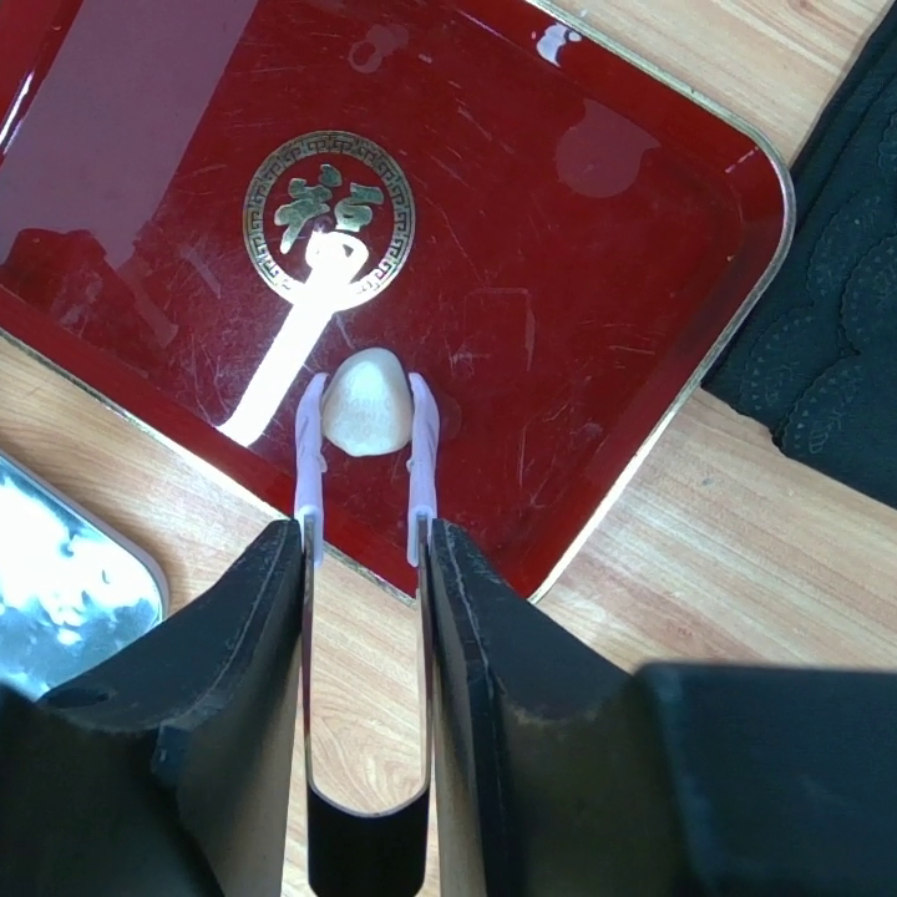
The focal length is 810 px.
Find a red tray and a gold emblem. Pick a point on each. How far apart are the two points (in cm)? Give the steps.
Red tray: at (573, 203), depth ≈ 24.3 cm
Gold emblem: at (346, 191), depth ≈ 25.2 cm
Offset in the image plane ≈ 6.9 cm
Depth offset = 25.2 − 24.3 = 0.9 cm
Distance = √(offset in the image plane² + depth offset²) = √(6.9² + 0.9²) = 7.0 cm
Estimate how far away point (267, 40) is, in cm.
24.9
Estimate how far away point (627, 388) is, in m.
0.248
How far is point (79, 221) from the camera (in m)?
0.267
